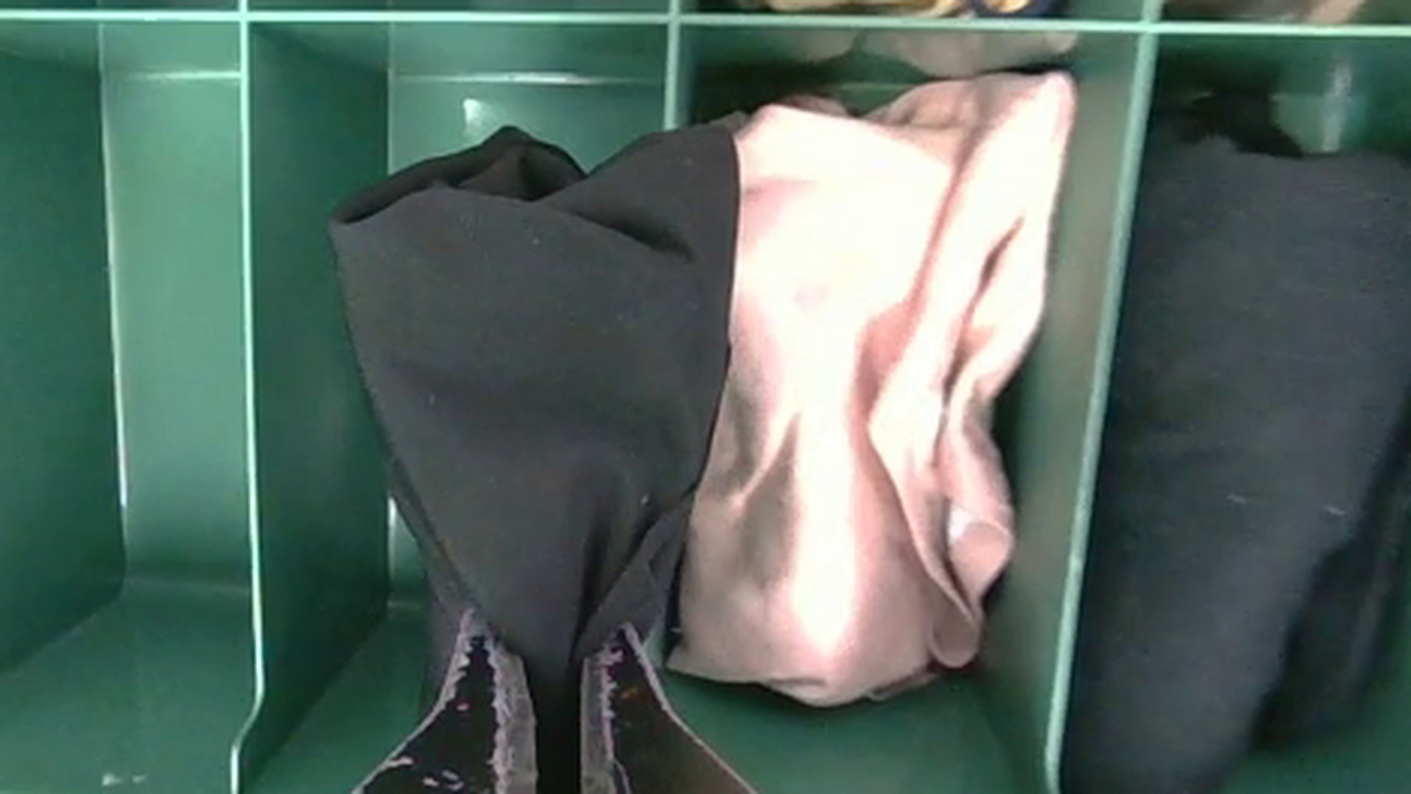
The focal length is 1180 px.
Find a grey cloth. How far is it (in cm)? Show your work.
Position in the image: (1292, 281)
Edges: (1212, 793), (1316, 158)
Size in the image = sqrt((1316 - 1212)**2 + (793 - 158)**2) = 643 px
Physical size ~ 8.7 cm
Depth = focal length * physical size / size in the image = 1180 * 8.7 / 643 = 16.0 cm
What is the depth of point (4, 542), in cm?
20.8
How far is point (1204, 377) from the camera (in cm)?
15.3
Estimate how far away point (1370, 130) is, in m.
0.177
